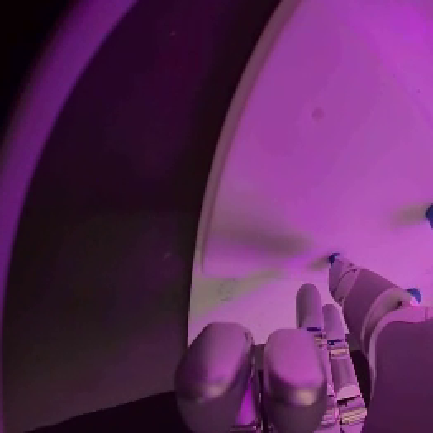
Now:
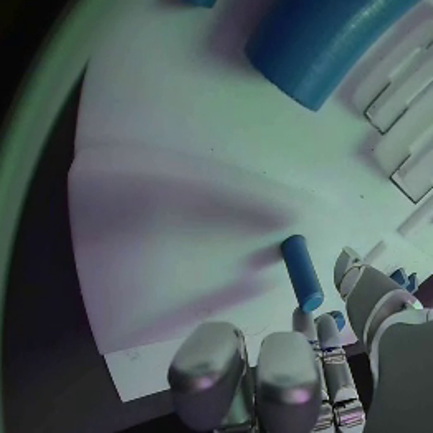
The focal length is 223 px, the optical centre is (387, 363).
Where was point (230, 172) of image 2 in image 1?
[420, 119]
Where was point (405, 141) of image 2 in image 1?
out of view
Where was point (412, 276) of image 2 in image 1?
out of view
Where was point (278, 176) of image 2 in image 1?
out of view
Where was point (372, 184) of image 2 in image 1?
out of view
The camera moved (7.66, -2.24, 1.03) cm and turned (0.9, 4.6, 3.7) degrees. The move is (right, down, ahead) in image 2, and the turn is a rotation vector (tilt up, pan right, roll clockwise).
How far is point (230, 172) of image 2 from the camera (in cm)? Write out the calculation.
Same point in image 1: (420, 119)
Lens distortion: too large to triangulate
Depth by eye ≈ 7.4 cm
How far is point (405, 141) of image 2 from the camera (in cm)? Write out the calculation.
Same point in image 1: out of view, so can't triangulate
Depth by eye ≈ 9.8 cm
